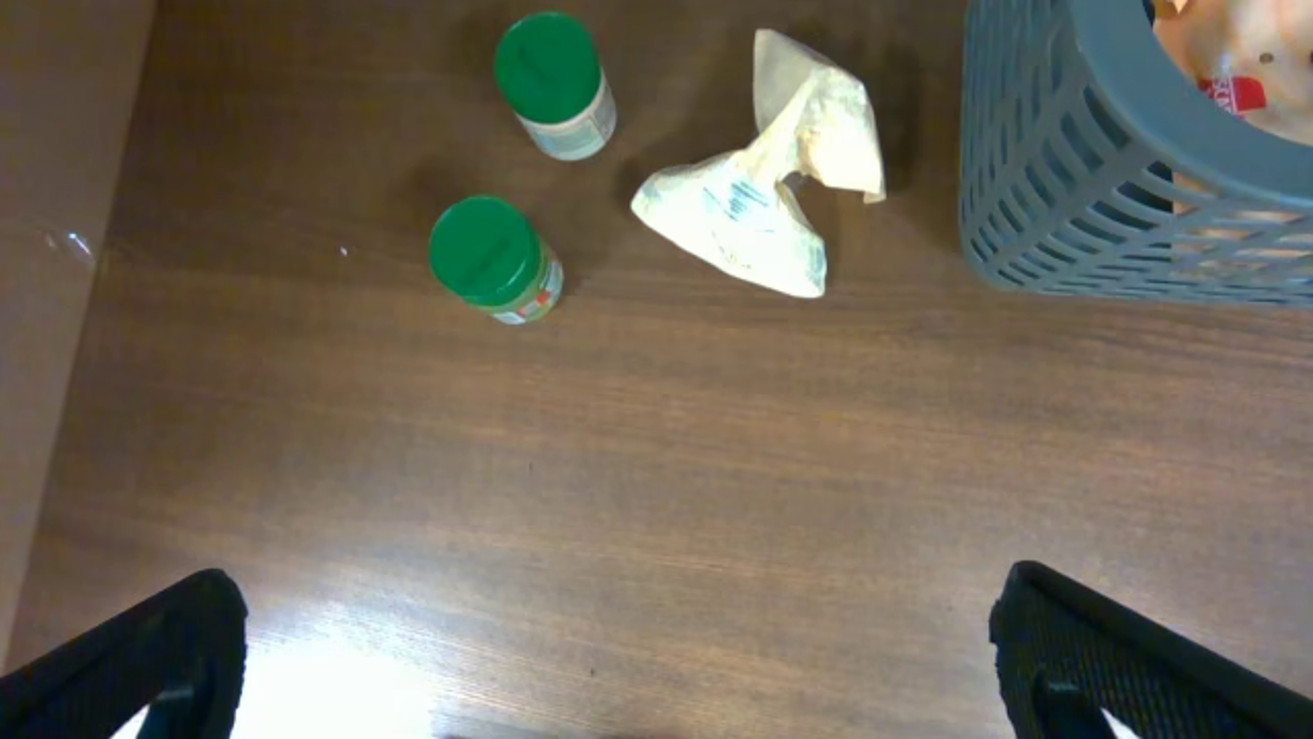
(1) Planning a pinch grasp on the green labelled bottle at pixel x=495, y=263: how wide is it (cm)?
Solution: About 5.9 centimeters.
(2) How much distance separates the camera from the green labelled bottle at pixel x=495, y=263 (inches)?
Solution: Around 16.1 inches.
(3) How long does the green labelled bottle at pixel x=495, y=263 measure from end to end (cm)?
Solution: It's about 9.6 centimeters long.
